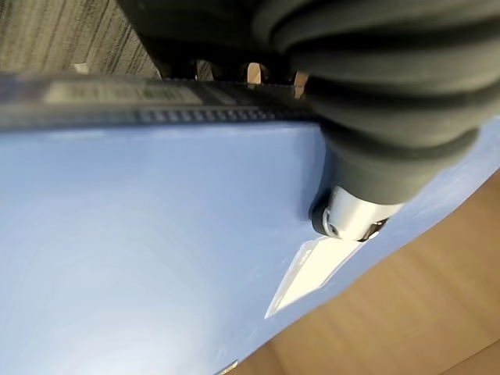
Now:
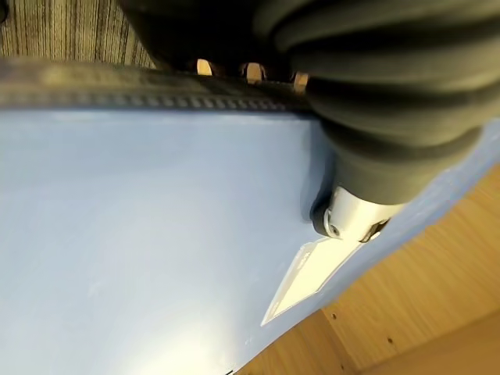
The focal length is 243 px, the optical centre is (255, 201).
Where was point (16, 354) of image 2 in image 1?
out of view
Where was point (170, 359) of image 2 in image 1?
out of view
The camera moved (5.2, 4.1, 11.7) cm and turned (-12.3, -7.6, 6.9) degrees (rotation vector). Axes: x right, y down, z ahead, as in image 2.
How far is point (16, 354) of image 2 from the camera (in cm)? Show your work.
Match in image 1: out of view, so can't triangulate
Depth ≈ 7.8 cm
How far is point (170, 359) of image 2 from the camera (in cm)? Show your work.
Match in image 1: out of view, so can't triangulate
Depth ≈ 15.0 cm
